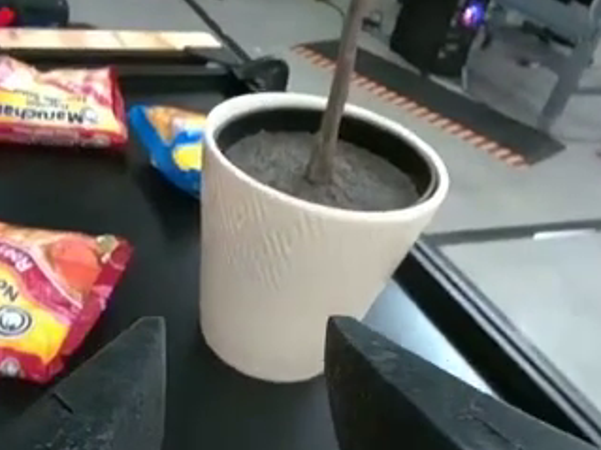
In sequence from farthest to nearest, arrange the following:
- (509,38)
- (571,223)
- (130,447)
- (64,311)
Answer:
(509,38)
(571,223)
(64,311)
(130,447)

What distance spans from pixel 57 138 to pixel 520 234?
90.02 inches

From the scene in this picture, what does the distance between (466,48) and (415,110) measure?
30.19 inches

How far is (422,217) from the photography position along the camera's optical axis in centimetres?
31.9

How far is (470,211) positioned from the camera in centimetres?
262.1

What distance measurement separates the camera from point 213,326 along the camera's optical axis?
37.8 centimetres

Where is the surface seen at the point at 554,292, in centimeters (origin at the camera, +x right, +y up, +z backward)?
(85.3, -23.4, -226.8)

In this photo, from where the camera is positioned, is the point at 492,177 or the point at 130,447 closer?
the point at 130,447

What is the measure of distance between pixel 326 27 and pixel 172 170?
13.075ft

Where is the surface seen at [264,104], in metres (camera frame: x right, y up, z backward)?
(-0.023, 0.073, -0.380)

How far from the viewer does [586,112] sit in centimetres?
394.3

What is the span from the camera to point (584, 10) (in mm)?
3486

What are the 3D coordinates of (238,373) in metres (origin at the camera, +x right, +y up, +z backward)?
(-0.039, -0.091, -0.376)

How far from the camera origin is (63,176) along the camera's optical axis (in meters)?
0.501

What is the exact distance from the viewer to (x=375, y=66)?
380.1 cm

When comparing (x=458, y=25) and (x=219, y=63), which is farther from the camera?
(x=458, y=25)

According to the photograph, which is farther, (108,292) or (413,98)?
(413,98)

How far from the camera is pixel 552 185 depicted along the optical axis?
3006 millimetres

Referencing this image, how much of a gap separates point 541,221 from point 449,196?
0.375 meters

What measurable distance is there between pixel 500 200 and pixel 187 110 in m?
2.308

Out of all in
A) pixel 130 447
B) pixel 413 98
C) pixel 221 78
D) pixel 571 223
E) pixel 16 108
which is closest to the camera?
pixel 130 447

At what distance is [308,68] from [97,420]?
3.584 metres

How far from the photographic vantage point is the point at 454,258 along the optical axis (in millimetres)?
2290
